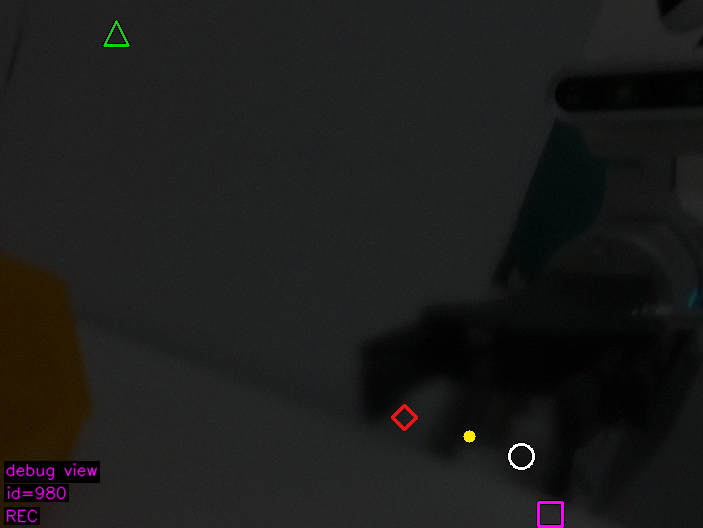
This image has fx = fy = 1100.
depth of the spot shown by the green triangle About 81.6 cm.
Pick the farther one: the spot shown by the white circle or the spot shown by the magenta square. The spot shown by the white circle is further away.
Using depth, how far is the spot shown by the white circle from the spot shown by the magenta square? roughly 143.9 cm
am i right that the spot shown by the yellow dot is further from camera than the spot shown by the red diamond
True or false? true
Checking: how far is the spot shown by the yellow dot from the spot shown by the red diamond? 172.6 cm or so.
